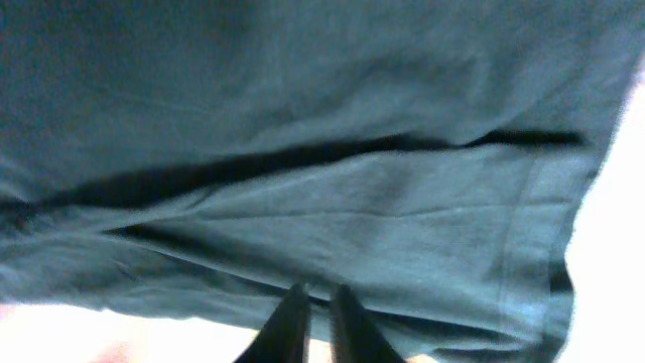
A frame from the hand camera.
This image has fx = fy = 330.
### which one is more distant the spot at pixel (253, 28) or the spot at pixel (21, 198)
the spot at pixel (21, 198)

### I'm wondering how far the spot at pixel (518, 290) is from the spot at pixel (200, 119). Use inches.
~8.1 inches

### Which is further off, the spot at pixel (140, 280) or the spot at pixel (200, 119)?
the spot at pixel (140, 280)

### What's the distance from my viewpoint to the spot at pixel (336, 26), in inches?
~6.2 inches

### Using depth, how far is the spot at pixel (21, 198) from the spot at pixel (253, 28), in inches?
~9.7 inches

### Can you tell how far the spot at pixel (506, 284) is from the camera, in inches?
~7.0 inches

